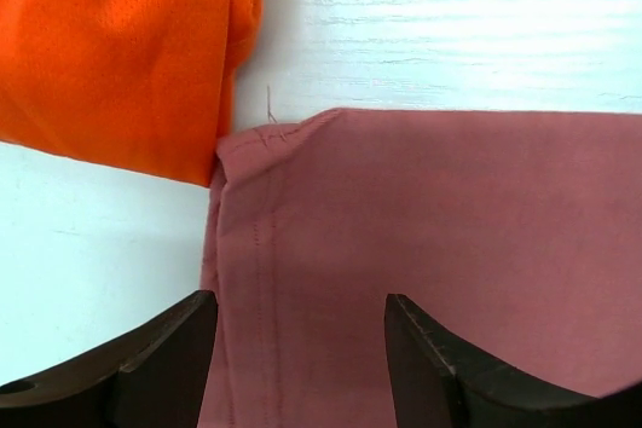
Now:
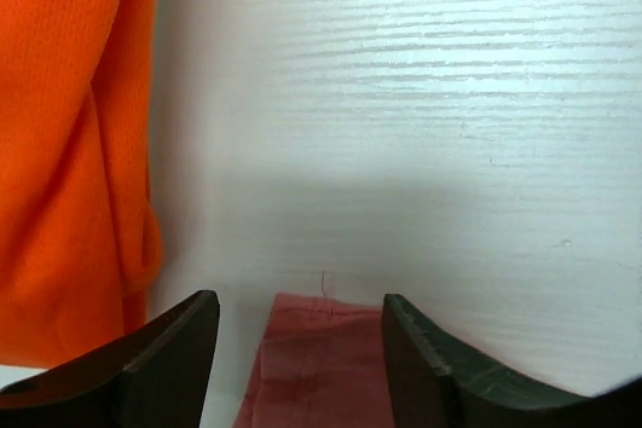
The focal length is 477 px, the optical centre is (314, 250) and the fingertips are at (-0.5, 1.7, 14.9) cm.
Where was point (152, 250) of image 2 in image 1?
[258, 2]
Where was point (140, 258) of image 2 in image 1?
[252, 0]
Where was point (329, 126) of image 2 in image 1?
out of view
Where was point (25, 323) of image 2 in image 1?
[121, 63]
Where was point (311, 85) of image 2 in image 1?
out of view
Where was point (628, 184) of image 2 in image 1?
out of view
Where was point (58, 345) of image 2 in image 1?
[149, 112]
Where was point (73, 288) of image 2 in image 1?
[179, 18]
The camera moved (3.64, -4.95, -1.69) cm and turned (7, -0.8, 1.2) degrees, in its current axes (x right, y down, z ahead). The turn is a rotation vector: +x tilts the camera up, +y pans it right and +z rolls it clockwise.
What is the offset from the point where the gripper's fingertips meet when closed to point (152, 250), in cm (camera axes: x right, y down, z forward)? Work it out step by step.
Same point in image 1: (258, 2)
Lens distortion: small
With the camera's turn undone = (258, 2) rotated by (-7, 0.8, -1.2) degrees = (263, 73)
Disparity in y = 73 - 250 = -177 px
Pixels from centre = 73 - 250 = -177 px
Depth = (focal length · move down - pixels from centre · move ahead) / disparity = (477 · (-4.95) - (-177) · (-1.69)) / (-177) = (-2361.15 - 299.13) / (-177) = -2660.28 / (-177) = 15.0 cm
Right of the camera = (x - centre x) · depth / focal length = (152 - 314) · 15.0 / 477 = -5.1 cm
Down from the camera = (y - centre y) · depth / focal length = (250 - 250) · 15.0 / 477 = 0.0 cm
From the fingertips = (right, down, depth) - fingertips = (-5.1, 0.0, 15.0) - (-0.5, 1.7, 14.9) = (-4.6, -1.7, 0.1) cm
Between the fingers? maybe
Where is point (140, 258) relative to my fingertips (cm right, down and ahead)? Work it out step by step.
Same point in image 1: (252, 0)
Lens distortion: small
With the camera's turn undone = (252, 0) rotated by (-7, 0.8, -1.2) degrees = (258, 72)
Disparity in y = 72 - 258 = -186 px
Pixels from centre = 72 - 250 = -178 px
Depth = (focal length · move down - pixels from centre · move ahead) / disparity = (477 · (-4.95) - (-178) · (-1.69)) / (-186) = (-2361.15 - 300.82) / (-186) = -2661.97 / (-186) = 14.3 cm
Right of the camera = (x - centre x) · depth / focal length = (140 - 314) · 14.3 / 477 = -5.2 cm
Down from the camera = (y - centre y) · depth / focal length = (258 - 250) · 14.3 / 477 = 0.2 cm
From the fingertips = (right, down, depth) - fingertips = (-5.2, 0.2, 14.3) - (-0.5, 1.7, 14.9) = (-4.7, -1.5, -0.6) cm
Between the fingers? maybe
